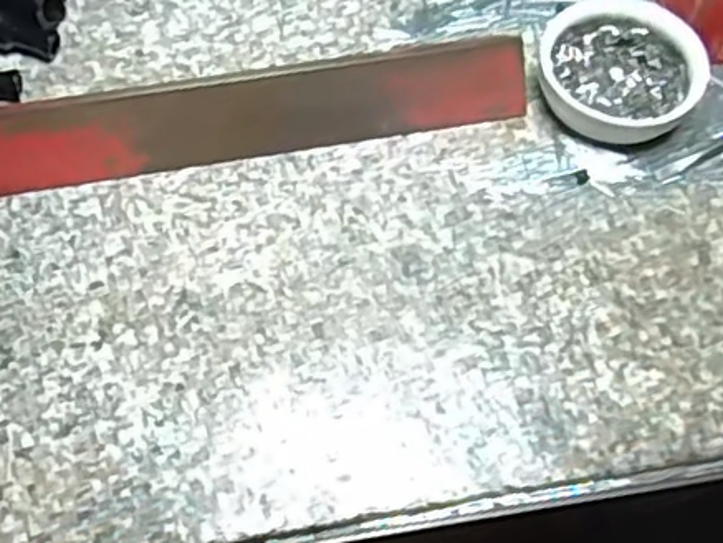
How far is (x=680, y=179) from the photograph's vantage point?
1.378 ft

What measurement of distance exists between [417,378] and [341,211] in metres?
0.08

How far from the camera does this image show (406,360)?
0.37m

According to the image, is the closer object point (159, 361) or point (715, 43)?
point (159, 361)

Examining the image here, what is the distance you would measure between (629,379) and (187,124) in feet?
0.70

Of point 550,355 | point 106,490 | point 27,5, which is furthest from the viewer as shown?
point 27,5

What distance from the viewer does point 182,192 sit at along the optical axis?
40.4 cm

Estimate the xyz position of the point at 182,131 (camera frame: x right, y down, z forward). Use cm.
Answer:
(-8.0, -6.2, 40.7)

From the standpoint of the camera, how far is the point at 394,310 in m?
0.38

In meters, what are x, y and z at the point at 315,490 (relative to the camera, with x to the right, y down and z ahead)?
(-0.017, 0.080, 0.344)

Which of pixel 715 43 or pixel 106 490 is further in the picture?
pixel 715 43

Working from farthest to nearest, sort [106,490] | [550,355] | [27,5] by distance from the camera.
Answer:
[27,5] > [550,355] > [106,490]

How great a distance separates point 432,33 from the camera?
458 millimetres

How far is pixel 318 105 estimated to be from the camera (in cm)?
41.6

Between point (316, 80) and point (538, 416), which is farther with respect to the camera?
point (316, 80)

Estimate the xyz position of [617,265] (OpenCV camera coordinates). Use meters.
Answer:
(0.108, -0.003, 0.398)

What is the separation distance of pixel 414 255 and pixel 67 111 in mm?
164

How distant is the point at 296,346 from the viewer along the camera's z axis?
37.2 cm

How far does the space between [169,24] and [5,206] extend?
0.411 feet

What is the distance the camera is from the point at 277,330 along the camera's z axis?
375 millimetres

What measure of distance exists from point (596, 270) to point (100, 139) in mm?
221

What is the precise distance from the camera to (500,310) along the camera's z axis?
38.4 cm

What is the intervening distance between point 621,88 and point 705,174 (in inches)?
2.12
